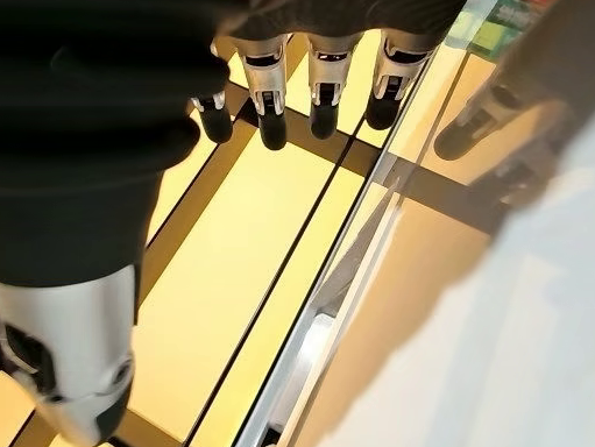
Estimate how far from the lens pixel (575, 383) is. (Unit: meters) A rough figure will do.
0.09 m.
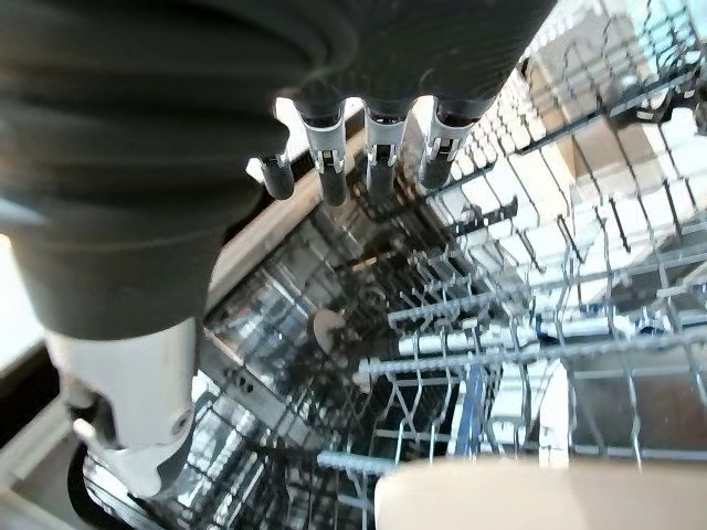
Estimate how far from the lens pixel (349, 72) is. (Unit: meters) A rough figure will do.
0.08 m.
